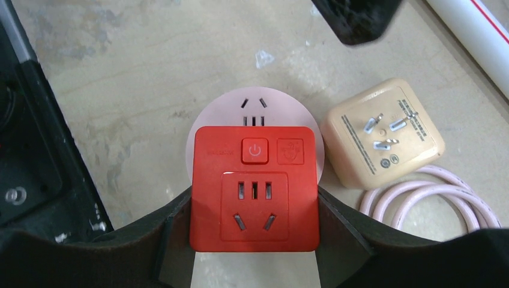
Would the round pink socket located at x=262, y=104 need a longer hook than the red square socket adapter located at x=255, y=192 to pull it in to the camera? Format: JSON Answer: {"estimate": "yes"}
In a mirrored, selfie-style preview of this shot, which way from the round pink socket located at x=262, y=104 is the beige square plug block located at x=371, y=160: left or right? Format: JSON Answer: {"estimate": "left"}
To put the beige square plug block located at x=371, y=160 on the opposite side of the round pink socket located at x=262, y=104 in the camera's view, should it be moved left or right? Format: JSON Answer: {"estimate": "left"}
